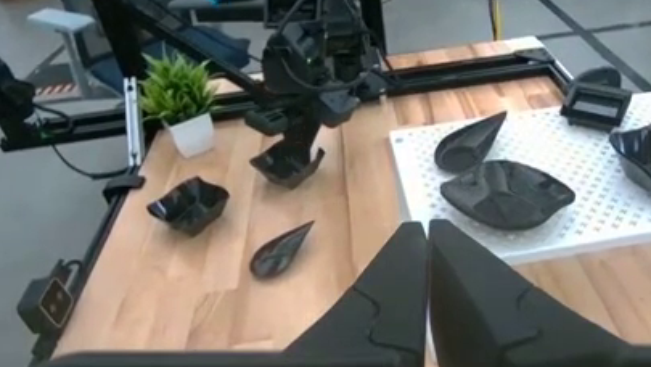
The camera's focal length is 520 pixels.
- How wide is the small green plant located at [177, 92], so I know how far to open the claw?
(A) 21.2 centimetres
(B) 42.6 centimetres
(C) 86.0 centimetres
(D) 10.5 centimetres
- (D) 10.5 centimetres
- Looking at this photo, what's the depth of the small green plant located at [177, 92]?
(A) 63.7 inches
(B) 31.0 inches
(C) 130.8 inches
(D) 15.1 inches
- (B) 31.0 inches
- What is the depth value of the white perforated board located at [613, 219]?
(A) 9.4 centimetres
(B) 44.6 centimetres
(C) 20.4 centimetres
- (B) 44.6 centimetres
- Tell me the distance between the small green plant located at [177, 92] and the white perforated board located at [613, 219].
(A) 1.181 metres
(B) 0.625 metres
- (B) 0.625 metres
